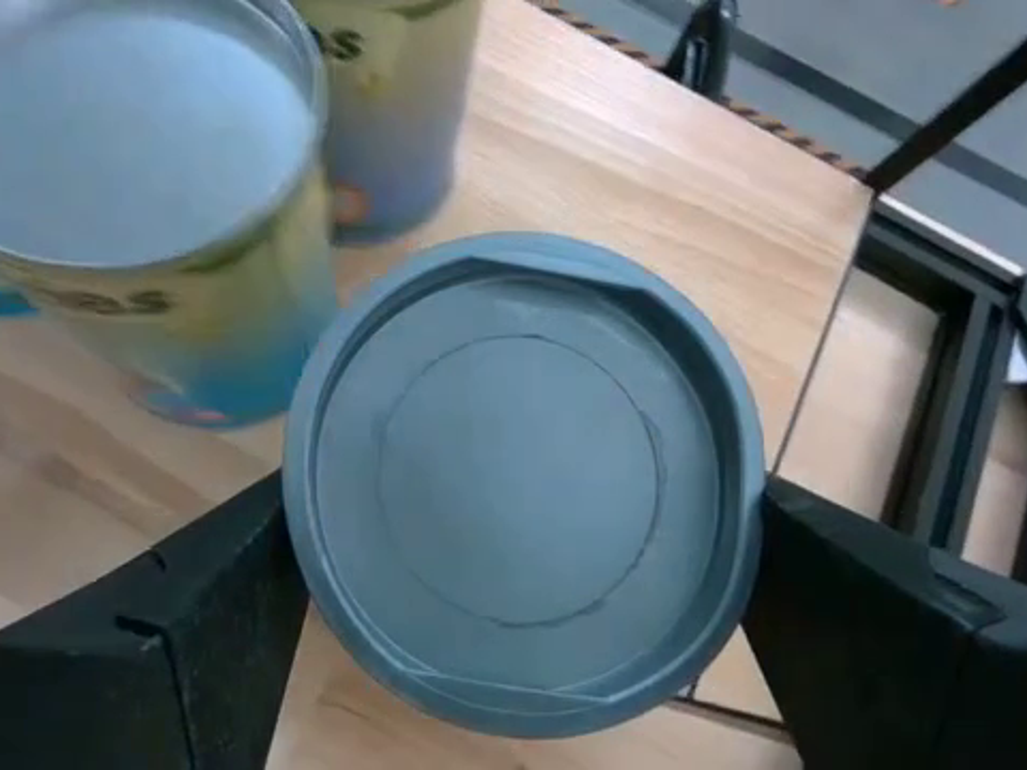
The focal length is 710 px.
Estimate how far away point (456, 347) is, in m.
0.095
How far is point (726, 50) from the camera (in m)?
0.272
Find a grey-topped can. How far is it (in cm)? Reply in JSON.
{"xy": [523, 475], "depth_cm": 9.3}
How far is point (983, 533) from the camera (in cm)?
26.2
